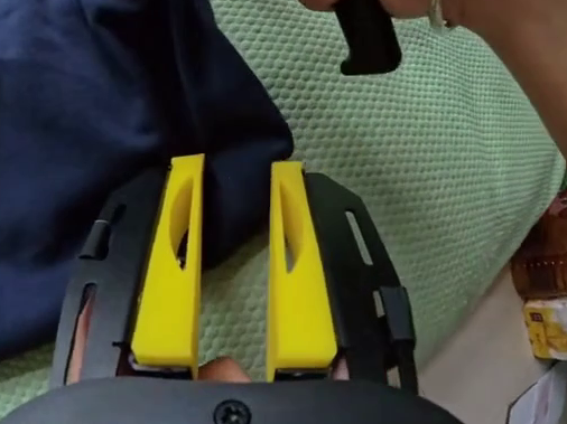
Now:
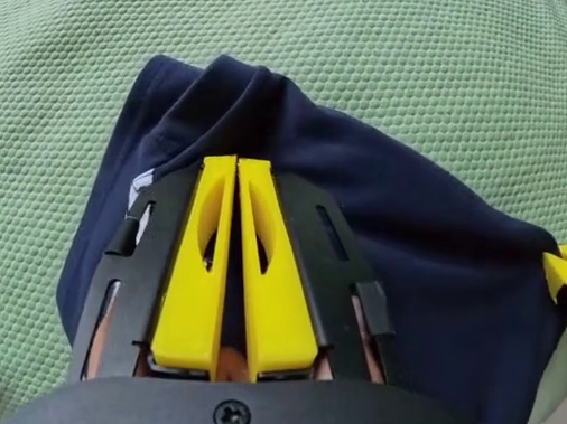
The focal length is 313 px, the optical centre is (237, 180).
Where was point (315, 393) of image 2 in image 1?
on the gripper
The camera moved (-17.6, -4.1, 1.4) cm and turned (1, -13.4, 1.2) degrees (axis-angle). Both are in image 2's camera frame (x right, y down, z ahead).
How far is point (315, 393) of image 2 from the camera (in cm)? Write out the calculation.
In image 1: it moves with the camera, so can't triangulate
Depth ≈ 5.0 cm
